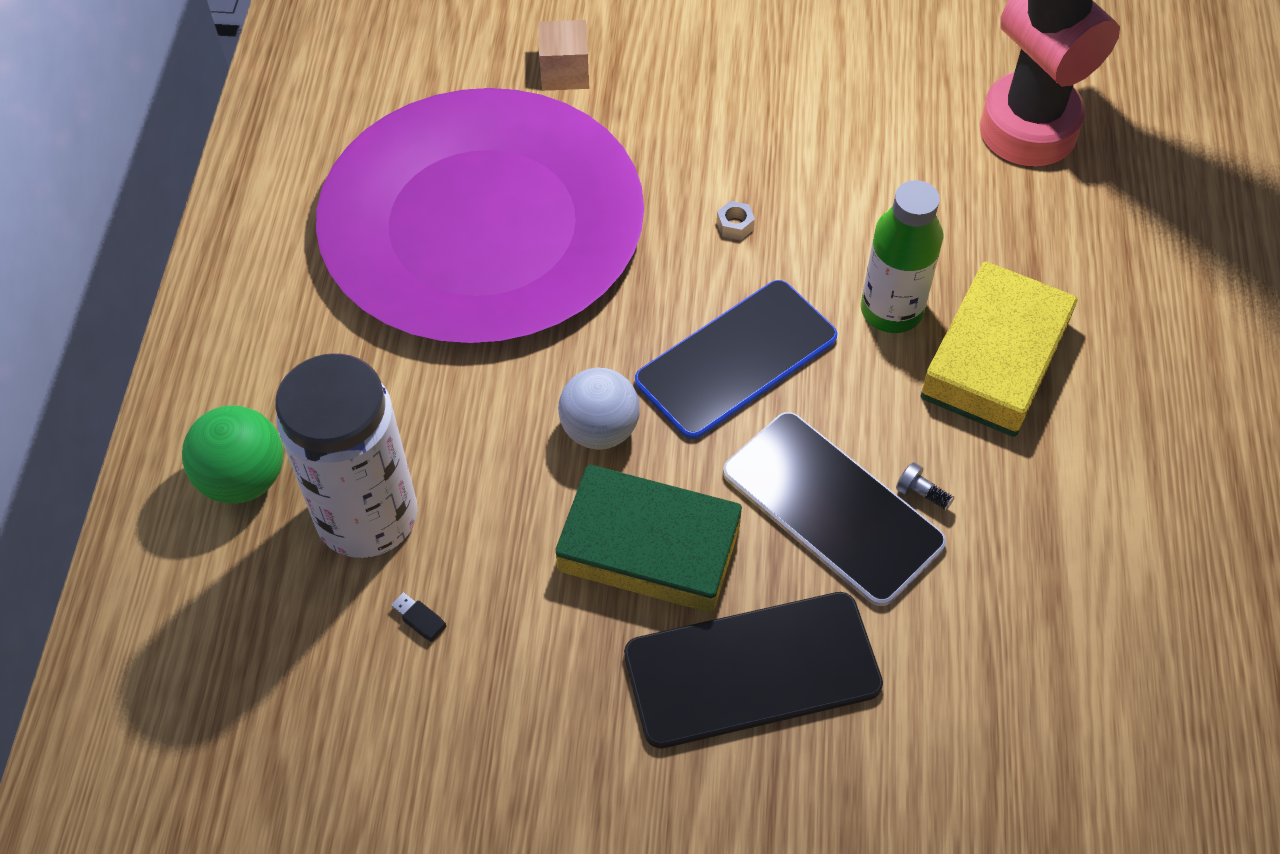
The bolt near (922, 486) and the spot at pixel (863, 20) sit about 464 mm from each other.
The estimated depth of the spot at pixel (935, 634) from the camera is 1016 mm.
The distance separating the cube near (563, 55) and the sponge near (998, 348) is roughly 423 mm.
As for the spot at pixel (424, 145) and the bolt near (922, 486), the farther away is the spot at pixel (424, 145).
In this image, the depth of the cube near (563, 55) is roughly 1240 mm.
The camera sees the spot at pixel (863, 20) at a depth of 1314 mm.
From where the picture was taken, the spot at pixel (180, 184) is about 1647 mm away.
Judging by eye, the sponge near (998, 348) is 1094 mm from the camera.
